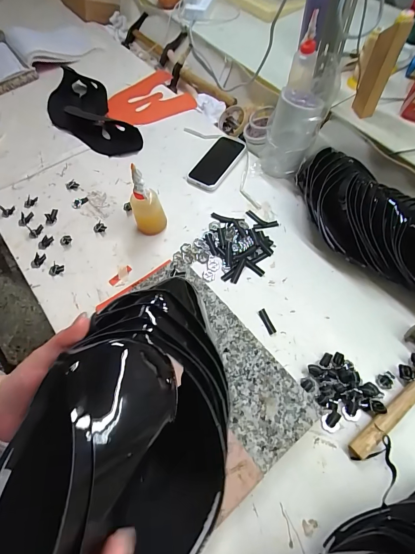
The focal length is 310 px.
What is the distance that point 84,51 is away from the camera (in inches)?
41.33

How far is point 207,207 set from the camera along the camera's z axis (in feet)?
2.344

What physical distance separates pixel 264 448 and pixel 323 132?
2.190ft

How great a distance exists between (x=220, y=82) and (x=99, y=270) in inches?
26.79

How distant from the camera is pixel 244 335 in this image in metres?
0.543

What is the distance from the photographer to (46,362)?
274 mm

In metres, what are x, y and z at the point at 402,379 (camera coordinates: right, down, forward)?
(0.320, 0.169, 0.509)

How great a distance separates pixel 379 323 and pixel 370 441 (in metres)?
0.201

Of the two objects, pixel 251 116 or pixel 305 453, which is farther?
pixel 251 116

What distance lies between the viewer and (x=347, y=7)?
52.6cm

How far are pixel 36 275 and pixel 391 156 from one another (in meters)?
0.784

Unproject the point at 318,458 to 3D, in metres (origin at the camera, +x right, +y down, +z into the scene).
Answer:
(0.169, 0.276, 0.471)

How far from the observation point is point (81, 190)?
2.523ft

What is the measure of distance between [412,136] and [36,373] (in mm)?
794

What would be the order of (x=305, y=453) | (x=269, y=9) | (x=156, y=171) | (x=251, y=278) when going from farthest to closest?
(x=269, y=9) > (x=156, y=171) > (x=251, y=278) > (x=305, y=453)

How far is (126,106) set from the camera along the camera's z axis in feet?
3.020

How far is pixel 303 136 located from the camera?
0.651 meters

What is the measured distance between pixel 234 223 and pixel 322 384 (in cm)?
36.5

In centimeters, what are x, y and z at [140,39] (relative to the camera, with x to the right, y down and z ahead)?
(-24.3, -86.2, 112.1)

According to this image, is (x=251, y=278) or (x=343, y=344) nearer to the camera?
(x=343, y=344)

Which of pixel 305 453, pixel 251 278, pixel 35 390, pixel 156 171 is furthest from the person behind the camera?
pixel 156 171

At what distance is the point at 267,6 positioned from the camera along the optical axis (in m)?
1.037

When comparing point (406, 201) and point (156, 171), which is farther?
point (156, 171)
